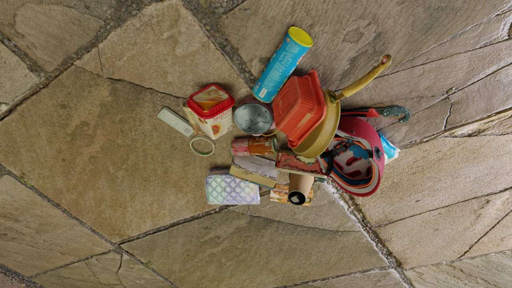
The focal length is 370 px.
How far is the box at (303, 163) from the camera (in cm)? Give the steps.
Edges: (275, 167), (326, 176)
Physical size parallel to the image plane ≈ 16.7 cm
Apparent size = √((326 − 275)² + (176 − 167)²) = 52 px
Distance = focal length × physical size ÷ apparent size = 370 × 16.7 ÷ 52 = 118.8 cm
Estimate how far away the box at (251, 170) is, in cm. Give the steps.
Edges: (231, 161), (278, 177)
Physical size parallel to the image plane ≈ 16.6 cm
Apparent size = √((278 − 231)² + (177 − 161)²) = 50 px
Distance = focal length × physical size ÷ apparent size = 370 × 16.6 ÷ 50 = 122.8 cm
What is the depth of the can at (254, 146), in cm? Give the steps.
Edges: (230, 148), (277, 144)
Physical size parallel to the image plane ≈ 15.2 cm
Apparent size = √((277 − 230)² + (148 − 144)²) = 47 px
Distance = focal length × physical size ÷ apparent size = 370 × 15.2 ÷ 47 = 119.7 cm
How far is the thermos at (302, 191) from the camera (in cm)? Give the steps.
Edges: (300, 174), (300, 205)
Physical size parallel to the image plane ≈ 10.4 cm
Apparent size = 205 − 174 = 31 px
Distance = focal length × physical size ÷ apparent size = 370 × 10.4 ÷ 31 = 124.1 cm
